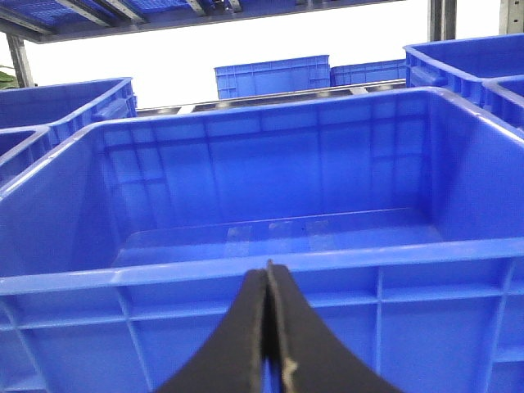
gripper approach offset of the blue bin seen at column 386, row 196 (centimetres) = 38.4
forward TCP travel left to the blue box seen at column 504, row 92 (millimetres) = 330
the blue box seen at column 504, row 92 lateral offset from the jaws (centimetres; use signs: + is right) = 25.5
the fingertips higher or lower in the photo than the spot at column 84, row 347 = higher
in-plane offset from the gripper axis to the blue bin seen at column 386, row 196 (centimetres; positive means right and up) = 16.3, -12.3
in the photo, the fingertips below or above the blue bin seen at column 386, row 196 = below
